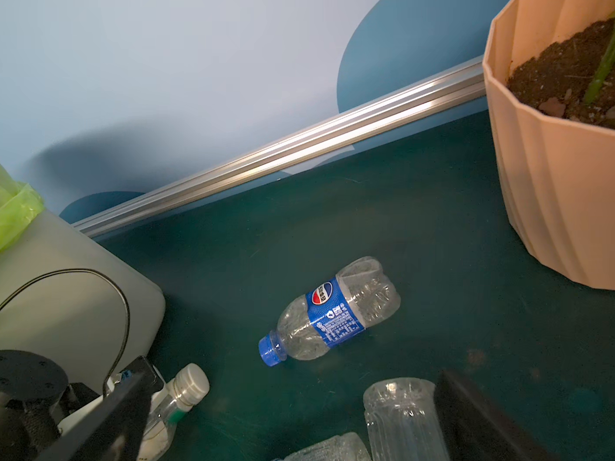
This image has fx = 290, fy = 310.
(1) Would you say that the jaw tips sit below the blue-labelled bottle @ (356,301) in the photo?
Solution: Yes.
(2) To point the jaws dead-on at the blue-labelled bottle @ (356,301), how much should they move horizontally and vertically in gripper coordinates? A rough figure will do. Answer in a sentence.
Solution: Move the gripper 7 centimetres to the right and 11 centimetres down.
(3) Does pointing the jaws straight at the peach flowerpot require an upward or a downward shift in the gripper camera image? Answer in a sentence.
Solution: Go up.
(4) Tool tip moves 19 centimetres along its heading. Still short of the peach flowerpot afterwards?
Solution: No.
